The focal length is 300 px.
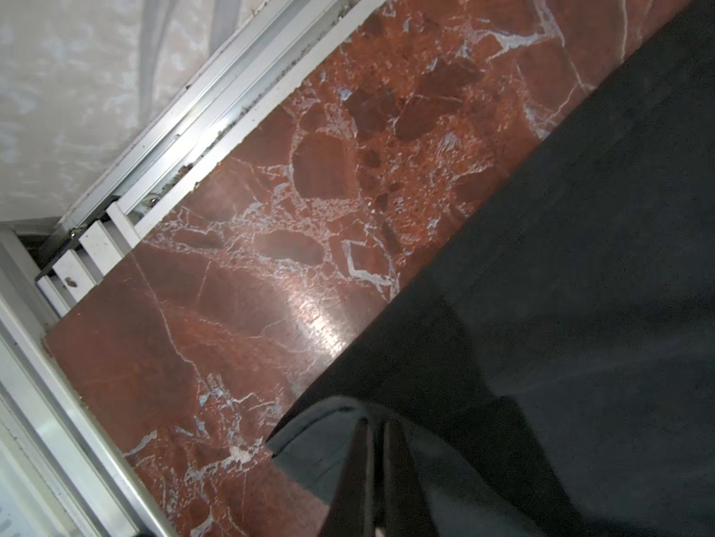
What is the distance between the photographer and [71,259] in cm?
22.5

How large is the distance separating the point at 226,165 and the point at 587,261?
0.188m

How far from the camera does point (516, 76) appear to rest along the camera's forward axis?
0.434 feet

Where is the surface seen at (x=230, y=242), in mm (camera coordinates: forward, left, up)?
(176, 70, 14)

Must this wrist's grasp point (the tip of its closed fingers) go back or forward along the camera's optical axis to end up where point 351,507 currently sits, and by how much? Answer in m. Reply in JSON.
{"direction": "back", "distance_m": 0.031}

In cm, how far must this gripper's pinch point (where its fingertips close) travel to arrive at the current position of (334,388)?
7.8

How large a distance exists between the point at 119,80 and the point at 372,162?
0.171 meters

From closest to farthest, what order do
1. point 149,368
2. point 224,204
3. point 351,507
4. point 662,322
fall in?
point 351,507
point 662,322
point 224,204
point 149,368

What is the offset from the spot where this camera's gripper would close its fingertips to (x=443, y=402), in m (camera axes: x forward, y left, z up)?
(0.059, -0.037, -0.014)

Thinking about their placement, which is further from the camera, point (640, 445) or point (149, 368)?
point (149, 368)

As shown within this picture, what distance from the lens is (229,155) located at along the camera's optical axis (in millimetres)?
170

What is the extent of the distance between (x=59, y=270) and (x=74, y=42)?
0.138 meters

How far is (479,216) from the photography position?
0.140 meters

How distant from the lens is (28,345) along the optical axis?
21.7 centimetres

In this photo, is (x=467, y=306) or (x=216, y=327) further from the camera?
(x=216, y=327)

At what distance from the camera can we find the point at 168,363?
0.640 feet

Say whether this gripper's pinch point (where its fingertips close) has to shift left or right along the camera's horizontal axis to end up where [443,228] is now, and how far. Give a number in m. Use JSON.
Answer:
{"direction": "right", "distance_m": 0.036}

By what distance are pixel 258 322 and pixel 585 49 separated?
205 mm

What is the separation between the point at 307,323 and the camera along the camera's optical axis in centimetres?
17.1

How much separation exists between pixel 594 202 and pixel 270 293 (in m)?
0.168

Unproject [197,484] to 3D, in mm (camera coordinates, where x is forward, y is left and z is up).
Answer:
(202, 101, -129)

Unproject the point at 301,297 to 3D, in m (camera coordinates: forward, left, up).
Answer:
(0.170, 0.030, -0.015)

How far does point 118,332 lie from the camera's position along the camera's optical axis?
20.1cm

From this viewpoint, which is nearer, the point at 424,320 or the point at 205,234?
the point at 424,320

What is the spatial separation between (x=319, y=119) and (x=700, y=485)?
0.804ft

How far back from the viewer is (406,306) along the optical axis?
0.507 ft

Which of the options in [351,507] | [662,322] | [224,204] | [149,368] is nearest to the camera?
[351,507]
